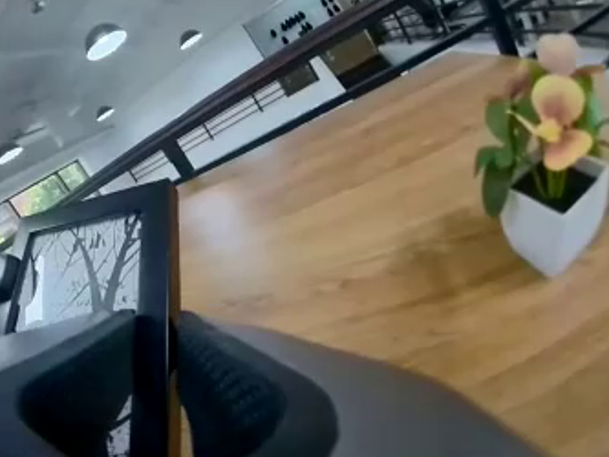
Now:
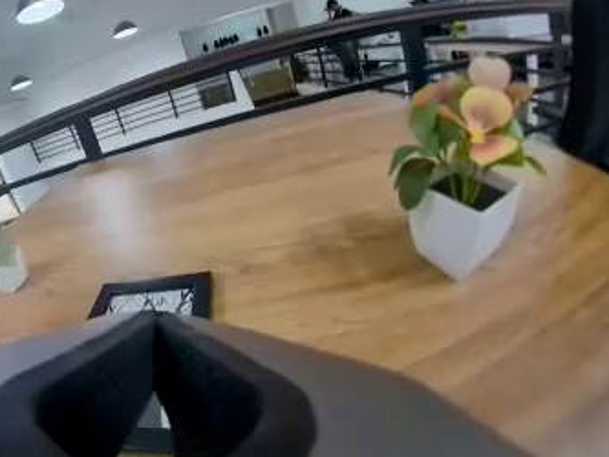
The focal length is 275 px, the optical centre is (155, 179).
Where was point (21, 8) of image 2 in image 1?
[88, 46]
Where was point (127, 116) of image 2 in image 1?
[214, 126]
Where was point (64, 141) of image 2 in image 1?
[159, 163]
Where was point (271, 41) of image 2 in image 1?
[339, 20]
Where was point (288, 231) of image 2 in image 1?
[385, 239]
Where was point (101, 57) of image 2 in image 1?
[174, 71]
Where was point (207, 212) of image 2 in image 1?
[305, 226]
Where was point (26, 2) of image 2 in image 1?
[92, 40]
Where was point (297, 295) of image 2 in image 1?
[394, 308]
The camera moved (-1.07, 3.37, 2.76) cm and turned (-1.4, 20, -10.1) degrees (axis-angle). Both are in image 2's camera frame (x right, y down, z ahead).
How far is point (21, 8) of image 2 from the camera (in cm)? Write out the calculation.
Same point in image 1: (88, 46)
Lens distortion: too large to triangulate
Depth ≈ 223.9 cm
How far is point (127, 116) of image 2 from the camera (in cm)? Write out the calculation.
Same point in image 1: (214, 126)
Lens distortion: small
With the camera's turn undone = (214, 126) rotated by (1.4, -20, 10.1) degrees = (126, 123)
Shift in y = 123 - 116 = 7 px, too small to triangulate
Depth ≈ 595.4 cm
